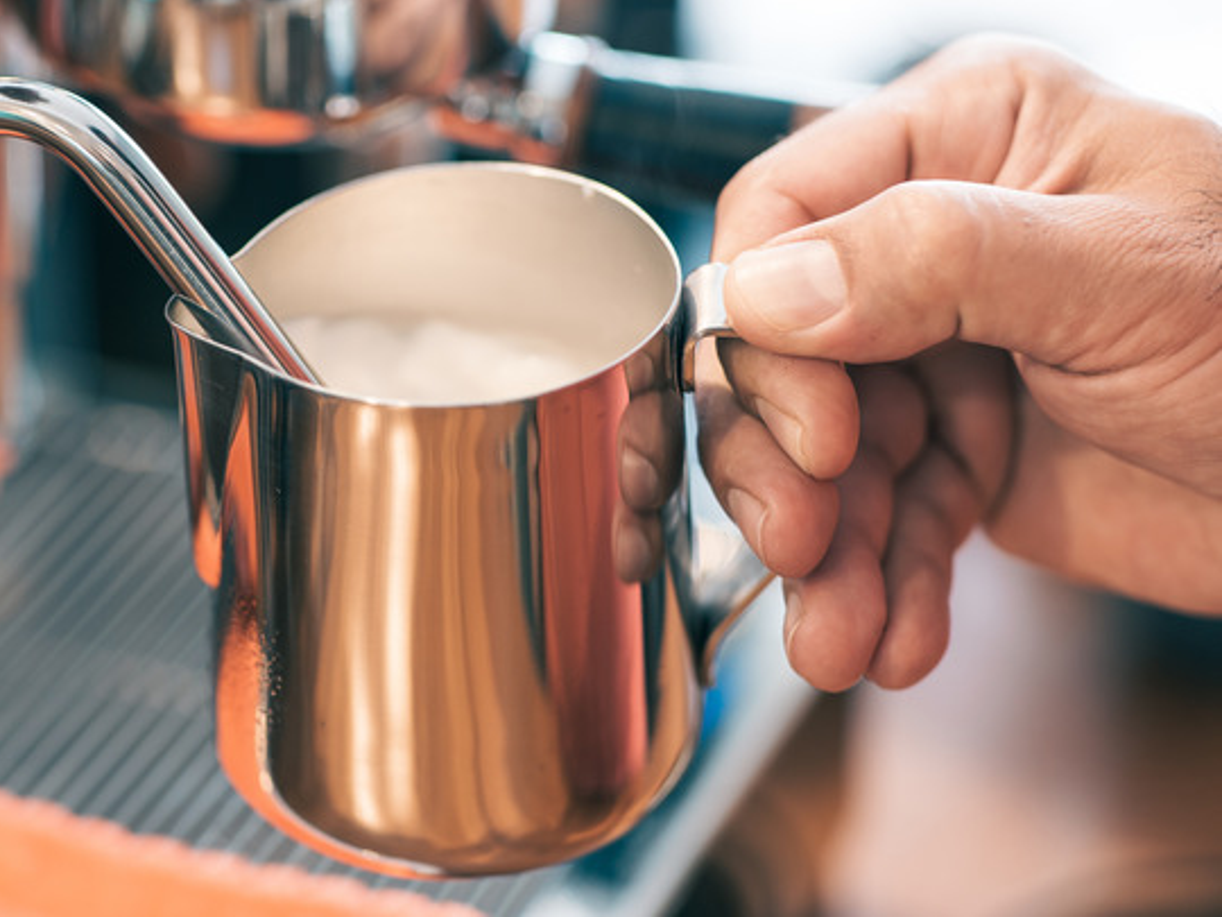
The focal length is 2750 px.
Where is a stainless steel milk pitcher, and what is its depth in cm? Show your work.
Position in the image: (460, 530)
Opposite edges: (446, 870), (467, 164)
Size in the image = √((467 - 446)² + (870 - 164)²) = 706 px
True size ≈ 11.2 cm
Distance from the camera = focal length · true size / size in the image = 2750 · 11.2 / 706 = 43.6 cm
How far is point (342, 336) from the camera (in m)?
0.46
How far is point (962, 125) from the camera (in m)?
0.53
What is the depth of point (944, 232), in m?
0.46
